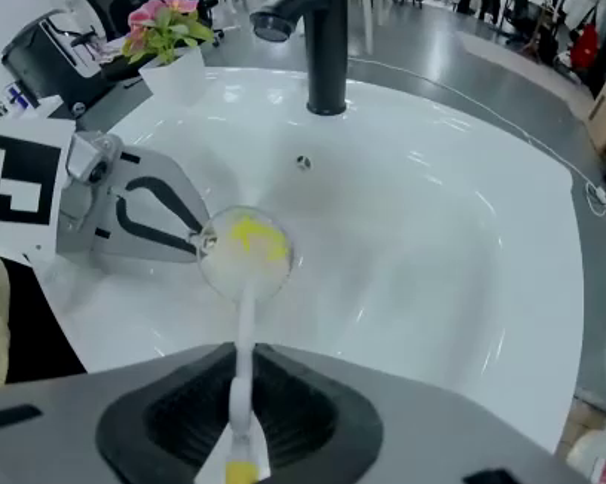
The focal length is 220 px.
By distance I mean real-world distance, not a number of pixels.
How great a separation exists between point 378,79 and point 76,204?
1682mm

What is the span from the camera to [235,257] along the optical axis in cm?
16.6

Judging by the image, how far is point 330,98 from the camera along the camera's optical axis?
21.5cm

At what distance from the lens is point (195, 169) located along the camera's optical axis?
22.9 centimetres

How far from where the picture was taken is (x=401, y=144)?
215mm

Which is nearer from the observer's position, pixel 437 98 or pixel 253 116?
pixel 253 116

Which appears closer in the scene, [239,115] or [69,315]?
[69,315]

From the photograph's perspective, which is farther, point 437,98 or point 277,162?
point 437,98

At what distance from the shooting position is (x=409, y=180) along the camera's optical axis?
20.8cm

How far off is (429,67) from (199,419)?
6.815 feet

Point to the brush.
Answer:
[244, 309]

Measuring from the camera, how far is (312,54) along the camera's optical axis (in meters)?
0.175

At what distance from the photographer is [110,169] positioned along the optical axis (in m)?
0.121

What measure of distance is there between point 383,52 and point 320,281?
6.579 feet

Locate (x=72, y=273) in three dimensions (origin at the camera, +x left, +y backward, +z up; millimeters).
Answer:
(219, -143, -34)

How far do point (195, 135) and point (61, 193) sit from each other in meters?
0.185

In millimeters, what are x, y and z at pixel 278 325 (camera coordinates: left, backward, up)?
(18, -173, -67)

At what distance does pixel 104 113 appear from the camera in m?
1.247
